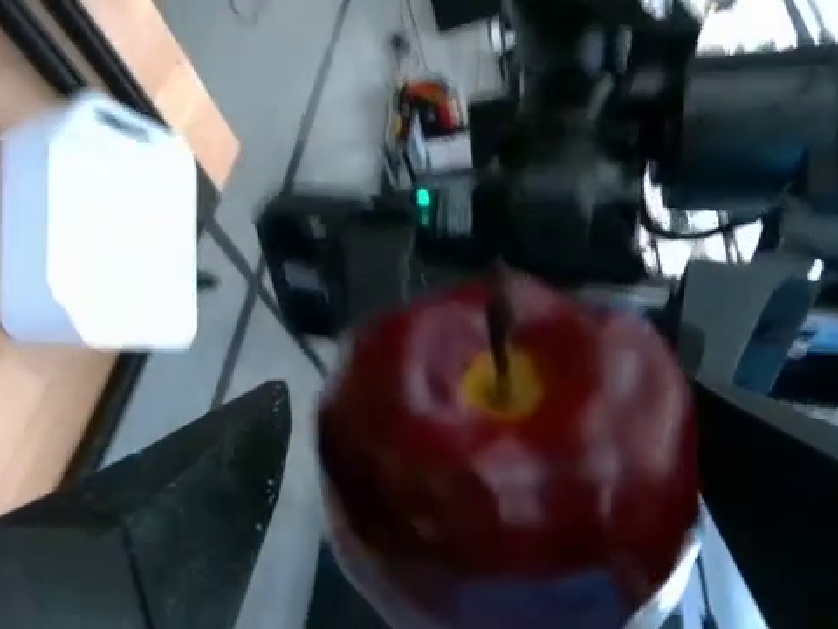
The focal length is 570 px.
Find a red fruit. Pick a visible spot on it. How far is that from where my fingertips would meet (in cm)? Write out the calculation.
Where the fingertips would meet: at (469, 407), depth ≈ 10.9 cm
Red fruit: at (529, 490), depth ≈ 7.6 cm
Forward = object depth - fingertip depth = 7.6 - 10.9 = -3.3 cm
Right of the fingertips ≈ 0.5 cm
Down from the fingertips ≈ 0.6 cm
Straight-line distance = sqrt(forward^2 + right^2 + down^2) = sqrt((-3.3)^2 + 0.5^2 + 0.6^2) = 3.4 cm
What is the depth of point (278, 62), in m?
2.671
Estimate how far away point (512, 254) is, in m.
0.187
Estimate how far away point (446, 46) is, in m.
5.825
